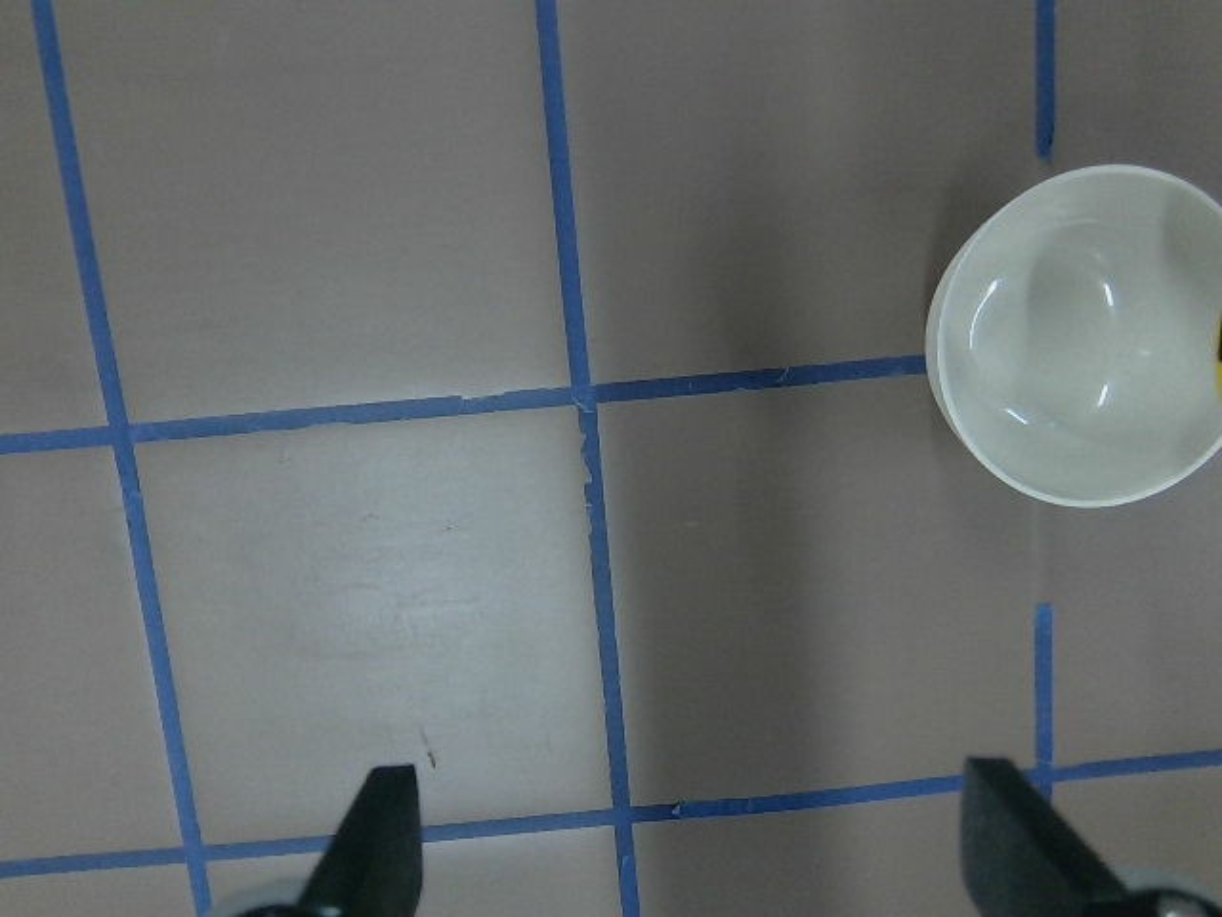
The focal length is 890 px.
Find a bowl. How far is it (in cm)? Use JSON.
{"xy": [1079, 335], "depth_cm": 46.1}
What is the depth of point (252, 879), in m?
0.500
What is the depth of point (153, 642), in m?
0.476
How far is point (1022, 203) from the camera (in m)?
0.395
